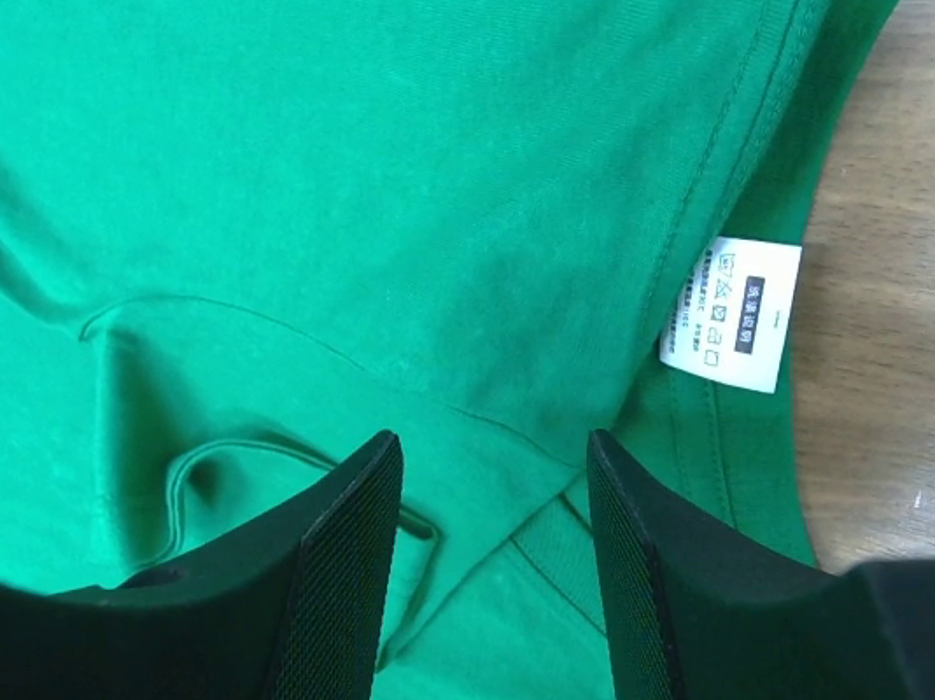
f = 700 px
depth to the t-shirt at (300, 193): 19.8 centimetres
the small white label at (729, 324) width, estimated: 2.3 centimetres
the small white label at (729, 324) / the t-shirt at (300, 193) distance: 12.5 centimetres
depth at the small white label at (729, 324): 14.6 centimetres
